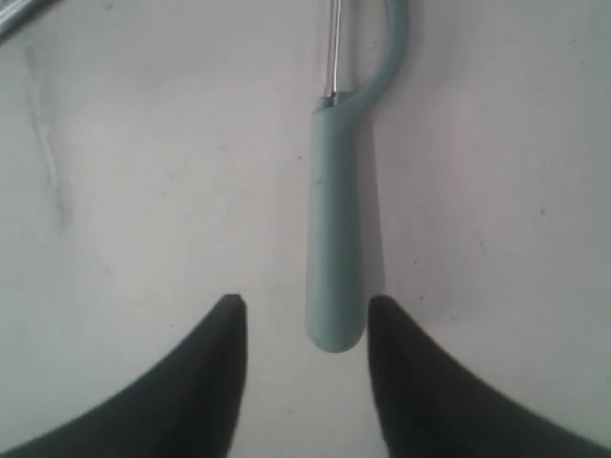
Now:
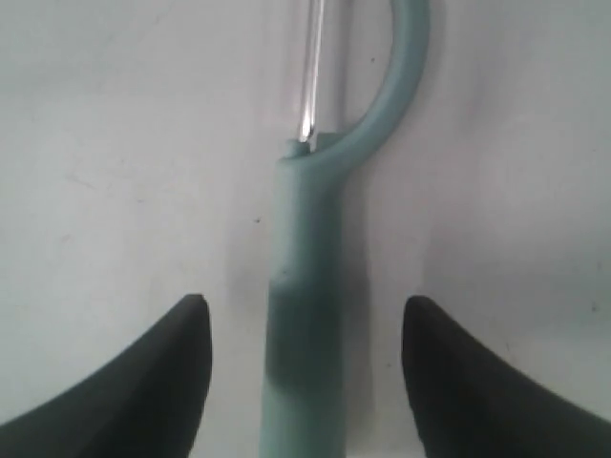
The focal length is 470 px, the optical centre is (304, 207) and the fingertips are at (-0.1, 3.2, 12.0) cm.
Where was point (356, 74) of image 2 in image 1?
[363, 52]
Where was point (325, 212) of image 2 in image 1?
[344, 144]
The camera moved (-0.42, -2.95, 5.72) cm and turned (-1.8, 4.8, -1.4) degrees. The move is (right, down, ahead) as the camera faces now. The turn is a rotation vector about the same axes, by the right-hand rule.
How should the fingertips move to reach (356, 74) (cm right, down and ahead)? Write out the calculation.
In image 1: (363, 52)
Lens distortion: small
Without the rotation = (363, 52) rotated by (1.8, -4.8, 1.4) degrees = (328, 38)
Shift in y = 38 - 74 = -36 px
Pixels from centre = 38 - 207 = -169 px
Depth = (focal length · move down - pixels from centre · move ahead) / shift = (470 · (-2.95) - (-169) · 5.72) / (-36) = (-1386.5 - (-966.68)) / (-36) = -419.82 / (-36) = 11.7 cm
Right of the camera = (x - centre x) · depth / focal length = (356 - 304) · 11.7 / 470 = 1.3 cm
Down from the camera = (y - centre y) · depth / focal length = (74 - 207) · 11.7 / 470 = -3.3 cm
From the fingertips = (right, down, depth) - fingertips = (1.3, -3.3, 11.7) - (-0.1, 3.2, 12.0) = (1.4, -6.5, -0.3) cm
Between the fingers? no
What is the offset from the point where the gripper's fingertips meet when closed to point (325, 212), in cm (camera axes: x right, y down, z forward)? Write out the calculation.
In image 1: (344, 144)
Lens distortion: small
Without the rotation = (344, 144) rotated by (1.8, -4.8, 1.4) degrees = (306, 130)
Shift in y = 130 - 212 = -82 px
Pixels from centre = 130 - 207 = -77 px
Depth = (focal length · move down - pixels from centre · move ahead) / shift = (470 · (-2.95) - (-77) · 5.72) / (-82) = (-1386.5 - (-440.44)) / (-82) = -946.06 / (-82) = 11.5 cm
Right of the camera = (x - centre x) · depth / focal length = (325 - 304) · 11.5 / 470 = 0.5 cm
Down from the camera = (y - centre y) · depth / focal length = (212 - 207) · 11.5 / 470 = 0.1 cm
From the fingertips = (right, down, depth) - fingertips = (0.5, 0.1, 11.5) - (-0.1, 3.2, 12.0) = (0.6, -3.1, -0.5) cm
Between the fingers? no
